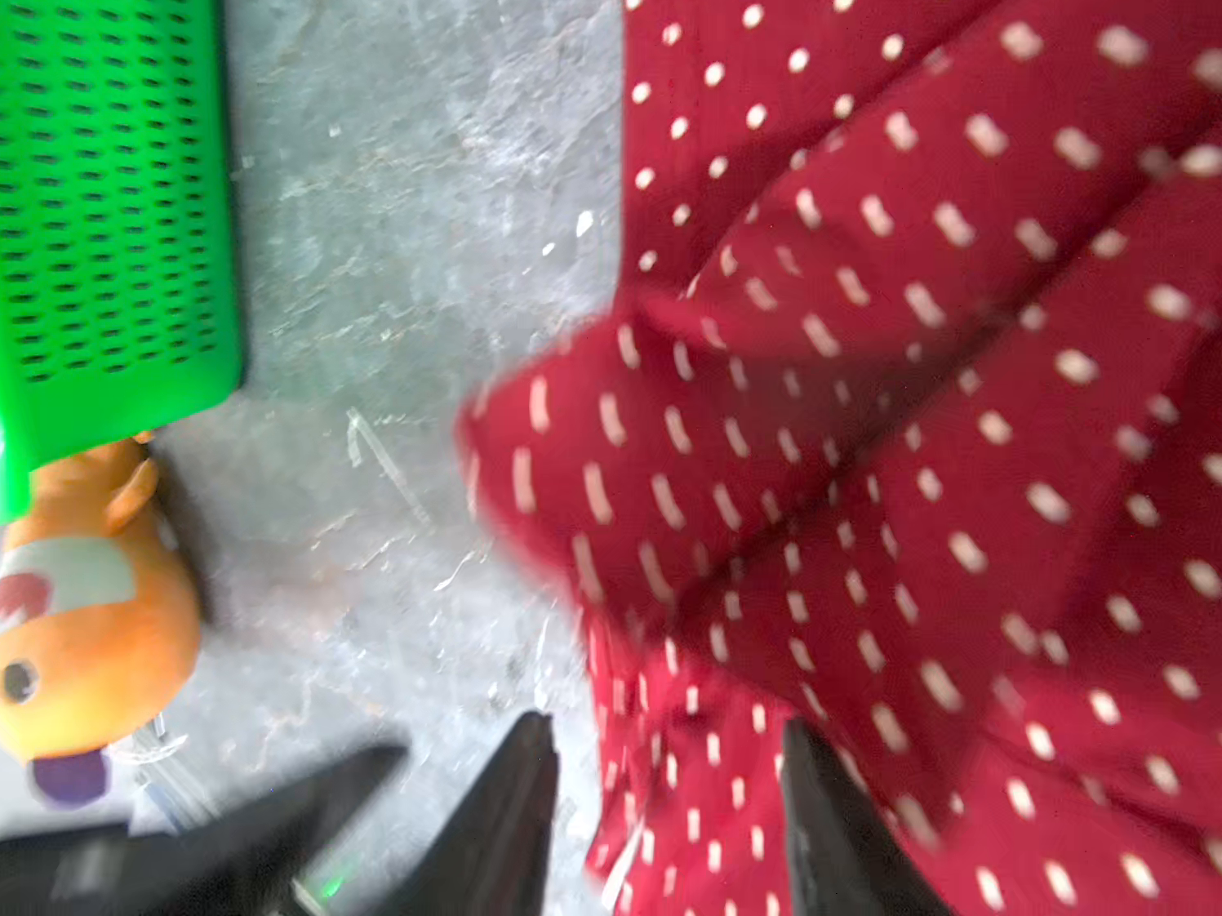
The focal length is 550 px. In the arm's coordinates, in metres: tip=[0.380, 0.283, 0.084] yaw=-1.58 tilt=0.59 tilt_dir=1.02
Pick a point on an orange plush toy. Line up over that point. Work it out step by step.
Orange plush toy: at (85, 615)
Where the gripper would land: (801, 579)
Gap right in the picture ≈ -0.390 m
Gap up in the picture ≈ -0.088 m
Picture right, in the arm's axes = (cos(yaw), sin(yaw)) = (cos(-1.58), sin(-1.58)) = (-0.009, -1.000)
Picture up, in the arm's axes = (-sin(yaw), cos(yaw)) = (1.000, -0.009)
Move = gap right × picture right + gap up × picture up = -0.390 × (-0.009, -1.000) + (-0.088) × (1.000, -0.009) = (-0.084, 0.391) m
Target = tip + move = (0.380, 0.283) + (-0.084, 0.391) = (0.296, 0.674) m
Length of the move = √((-0.084)² + 0.391²) = 0.400 m
Lined up already (within 0.02 m)? 0.400 ≥ 0.02, so no
